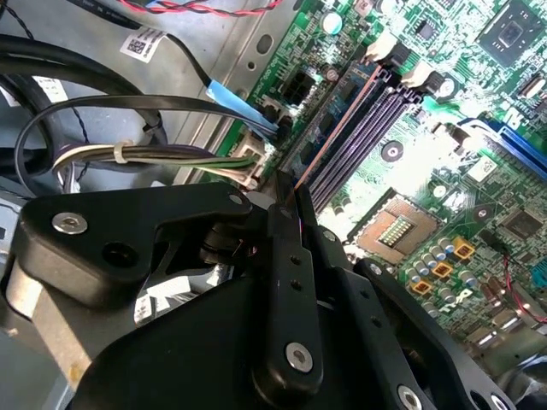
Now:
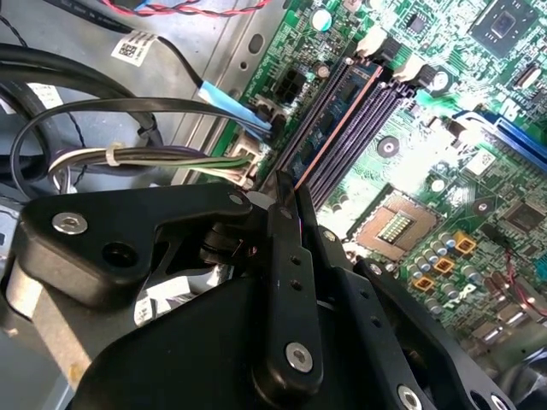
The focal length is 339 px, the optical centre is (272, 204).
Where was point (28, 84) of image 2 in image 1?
[33, 77]
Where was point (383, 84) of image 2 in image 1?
[390, 89]
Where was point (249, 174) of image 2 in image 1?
[255, 175]
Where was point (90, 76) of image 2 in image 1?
[98, 71]
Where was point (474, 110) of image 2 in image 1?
[479, 118]
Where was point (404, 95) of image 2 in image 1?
[411, 100]
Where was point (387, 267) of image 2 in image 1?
[387, 269]
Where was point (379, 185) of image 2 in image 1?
[382, 189]
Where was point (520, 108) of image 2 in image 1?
[523, 117]
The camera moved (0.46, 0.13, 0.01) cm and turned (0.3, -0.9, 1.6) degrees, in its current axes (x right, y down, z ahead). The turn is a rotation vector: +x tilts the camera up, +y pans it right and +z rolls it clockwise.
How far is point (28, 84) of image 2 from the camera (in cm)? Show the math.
Match in image 1: (33, 77)
Lens distortion: small
Corrected for the turn = (33, 77) rotated by (-0.3, 0.9, -1.6) degrees = (38, 87)
Disparity in x = 38 - 28 = 10 px
Pixels from centre = 38 - 272 = -234 px
Depth = (focal length * move right - pixels from centre * move ahead) / disparity = (339 * 0.46 - (-234) * 0.01) / 10 = (155.94 - (-2.34)) / 10 = 158.28 / 10 = 15.8 cm
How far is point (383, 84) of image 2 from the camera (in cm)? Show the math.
Match in image 1: (390, 89)
Lens distortion: small
Corrected for the turn = (390, 89) rotated by (-0.3, 0.9, -1.6) degrees = (393, 87)
Disparity in x = 393 - 383 = 10 px
Pixels from centre = 393 - 272 = 121 px
Depth = (focal length * move right - pixels from centre * move ahead) / disparity = (339 * 0.46 - 121 * 0.01) / 10 = (155.94 - 1.21) / 10 = 154.73 / 10 = 15.5 cm
